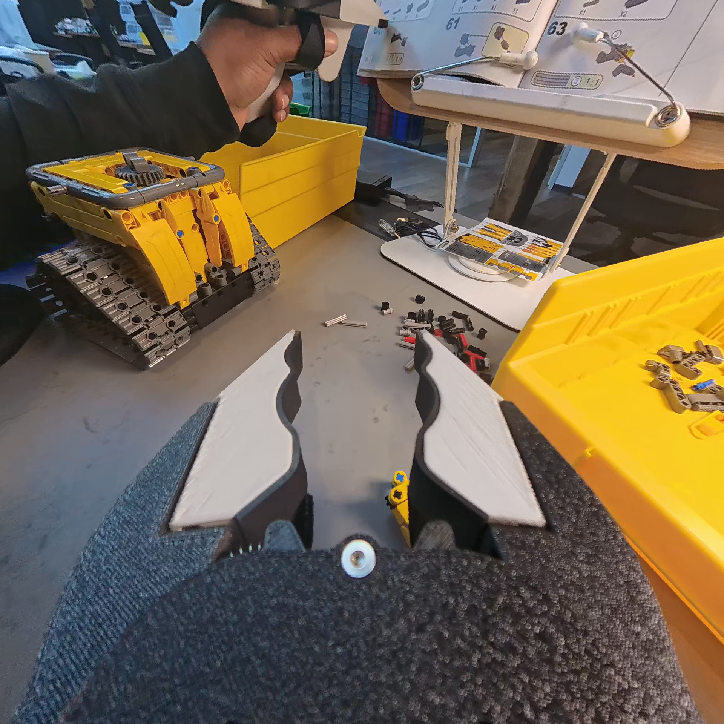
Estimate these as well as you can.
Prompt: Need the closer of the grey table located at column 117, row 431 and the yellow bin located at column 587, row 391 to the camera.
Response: Of the two, the grey table located at column 117, row 431 and the yellow bin located at column 587, row 391, the one nearest the camera is the grey table.

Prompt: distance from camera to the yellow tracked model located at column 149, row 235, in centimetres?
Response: Looking through the camera, the yellow tracked model located at column 149, row 235 is about 18.9 centimetres away.

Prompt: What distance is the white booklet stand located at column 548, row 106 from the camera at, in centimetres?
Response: The white booklet stand located at column 548, row 106 is at a depth of 22.0 centimetres.

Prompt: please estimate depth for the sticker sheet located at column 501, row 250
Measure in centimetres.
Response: The camera sees the sticker sheet located at column 501, row 250 at a depth of 39.1 centimetres.

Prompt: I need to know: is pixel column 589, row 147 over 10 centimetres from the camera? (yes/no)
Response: yes

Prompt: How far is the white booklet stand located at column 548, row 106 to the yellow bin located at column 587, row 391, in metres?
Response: From the white booklet stand located at column 548, row 106 to the yellow bin located at column 587, row 391 it is 0.214 metres.

